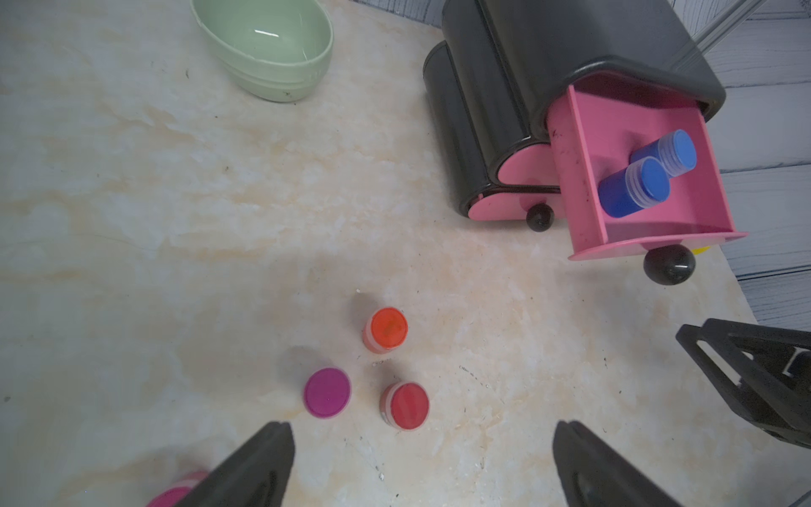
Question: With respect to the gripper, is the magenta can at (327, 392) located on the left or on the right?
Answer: Left

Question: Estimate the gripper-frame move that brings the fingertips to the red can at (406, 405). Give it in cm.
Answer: 0.6 centimeters left / 9.2 centimeters down / 8.1 centimeters forward

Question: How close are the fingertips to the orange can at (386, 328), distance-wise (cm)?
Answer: ~12.9 centimeters

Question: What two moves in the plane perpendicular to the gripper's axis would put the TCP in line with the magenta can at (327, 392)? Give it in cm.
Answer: 6.0 centimeters left / 7.3 centimeters down

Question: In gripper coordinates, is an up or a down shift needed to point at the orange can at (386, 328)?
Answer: Down

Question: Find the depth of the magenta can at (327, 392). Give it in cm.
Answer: ~19.5 centimeters

